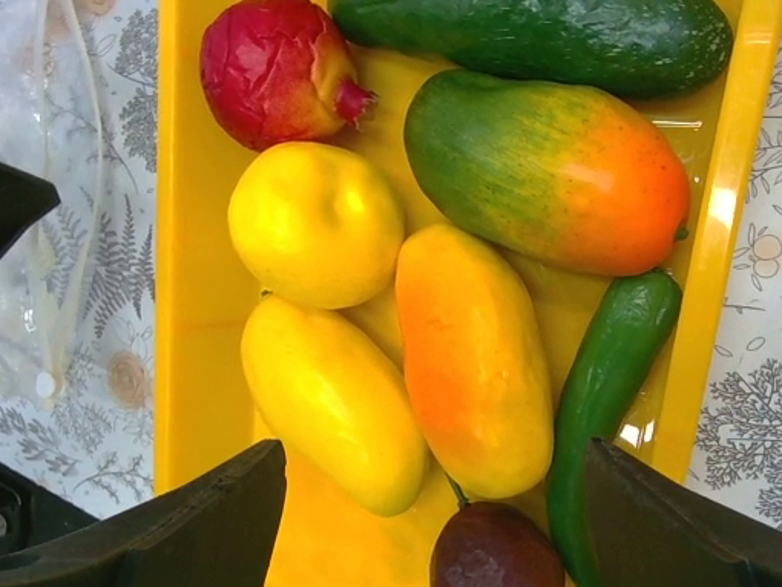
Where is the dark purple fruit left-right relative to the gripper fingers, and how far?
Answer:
Right: 2.5 cm
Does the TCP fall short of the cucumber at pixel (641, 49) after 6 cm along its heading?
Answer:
Yes
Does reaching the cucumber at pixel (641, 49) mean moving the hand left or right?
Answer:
Right
